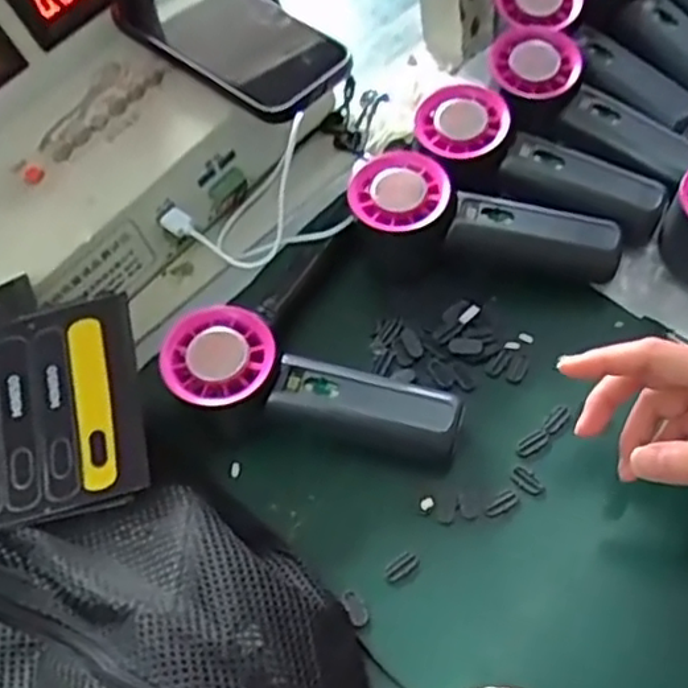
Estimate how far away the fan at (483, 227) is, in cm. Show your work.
Opposite edges: (351, 215), (618, 227)
True size ≈ 15.9 cm
Size in pixels = √((618 − 351)² + (227 − 215)²) = 267 px
Focal length ≈ 790 px
Depth = focal length × true size ÷ size in pixels = 790 × 15.9 ÷ 267 = 47.0 cm
